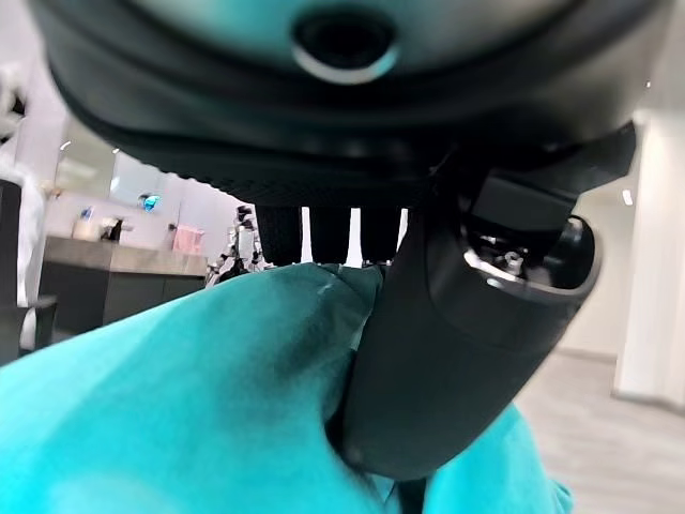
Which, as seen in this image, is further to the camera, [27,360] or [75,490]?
[27,360]

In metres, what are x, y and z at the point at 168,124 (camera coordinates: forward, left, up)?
(0.052, 0.030, 0.023)

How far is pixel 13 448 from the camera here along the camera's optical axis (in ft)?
0.210

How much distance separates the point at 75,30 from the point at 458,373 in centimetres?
8.2

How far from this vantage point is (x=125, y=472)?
0.216 ft

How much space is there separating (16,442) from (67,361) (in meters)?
0.025

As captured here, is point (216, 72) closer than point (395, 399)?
Yes

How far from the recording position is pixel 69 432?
0.223 ft

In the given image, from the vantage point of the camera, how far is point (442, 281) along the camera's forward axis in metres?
0.062

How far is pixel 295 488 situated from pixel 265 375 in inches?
1.05

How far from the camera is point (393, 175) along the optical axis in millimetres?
61

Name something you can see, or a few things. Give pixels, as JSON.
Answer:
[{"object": "teal cloth", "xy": [192, 396]}]

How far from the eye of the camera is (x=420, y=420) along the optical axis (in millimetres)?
74

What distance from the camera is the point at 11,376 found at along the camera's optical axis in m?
0.083

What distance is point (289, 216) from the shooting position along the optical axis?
4.81 inches

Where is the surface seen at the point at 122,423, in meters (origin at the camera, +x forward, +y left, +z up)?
(0.072, 0.052, -0.034)

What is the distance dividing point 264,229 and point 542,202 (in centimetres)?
9.5
